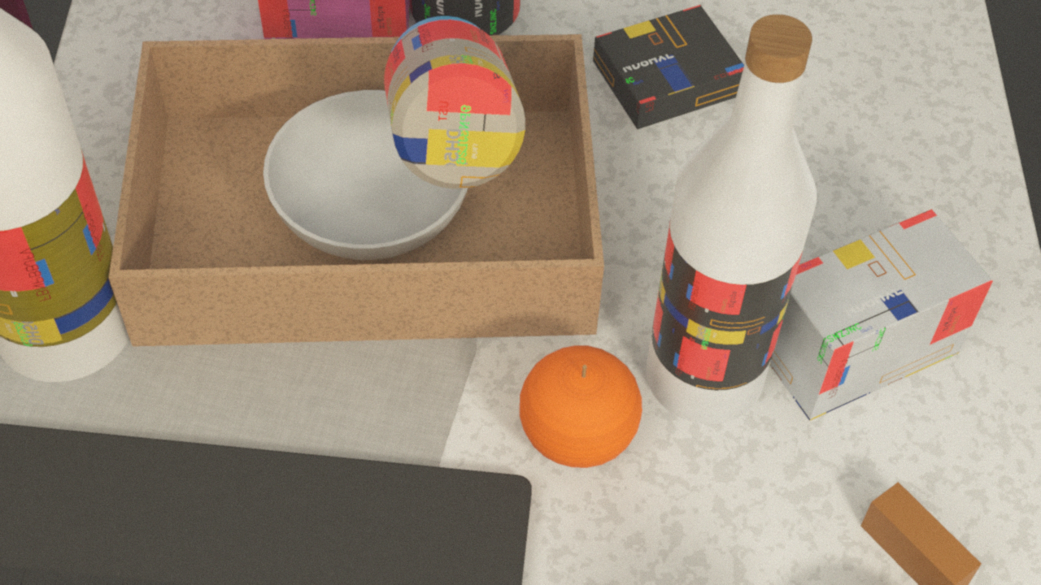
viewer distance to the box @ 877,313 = 89.4 cm.
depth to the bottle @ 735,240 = 79.0 cm.
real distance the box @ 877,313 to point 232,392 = 40.2 cm.
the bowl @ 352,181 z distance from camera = 103.9 cm.
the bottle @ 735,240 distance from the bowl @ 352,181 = 34.3 cm.
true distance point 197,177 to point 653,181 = 32.0 cm.
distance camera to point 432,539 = 87.5 cm.
